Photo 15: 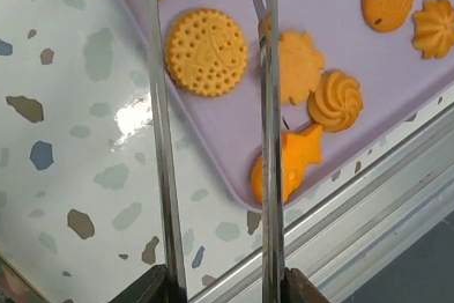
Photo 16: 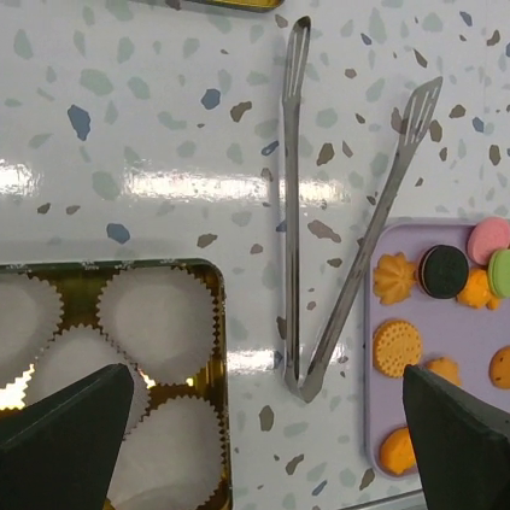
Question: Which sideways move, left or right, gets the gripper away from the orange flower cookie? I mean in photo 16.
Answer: left

